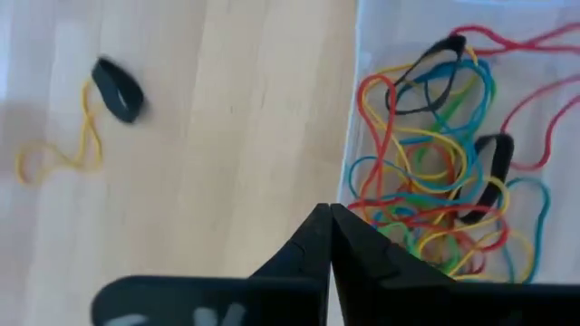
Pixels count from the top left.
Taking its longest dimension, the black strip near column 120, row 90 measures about 5 centimeters.
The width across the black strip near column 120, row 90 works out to 3 centimeters.
